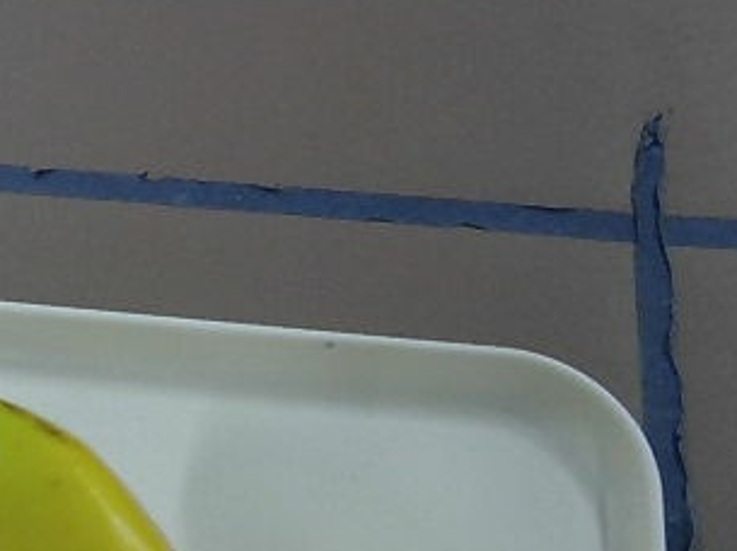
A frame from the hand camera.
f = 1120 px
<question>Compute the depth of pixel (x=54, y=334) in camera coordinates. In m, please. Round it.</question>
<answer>Around 0.27 m.</answer>
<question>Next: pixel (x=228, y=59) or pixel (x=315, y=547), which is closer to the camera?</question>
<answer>Pixel (x=315, y=547).</answer>
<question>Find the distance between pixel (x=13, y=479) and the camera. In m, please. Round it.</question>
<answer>Around 0.19 m.</answer>
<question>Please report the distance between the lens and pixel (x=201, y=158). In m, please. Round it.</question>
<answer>Around 0.31 m.</answer>
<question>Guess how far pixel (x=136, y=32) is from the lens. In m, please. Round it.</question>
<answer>Around 0.34 m.</answer>
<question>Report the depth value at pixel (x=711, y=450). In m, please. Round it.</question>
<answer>Around 0.26 m.</answer>
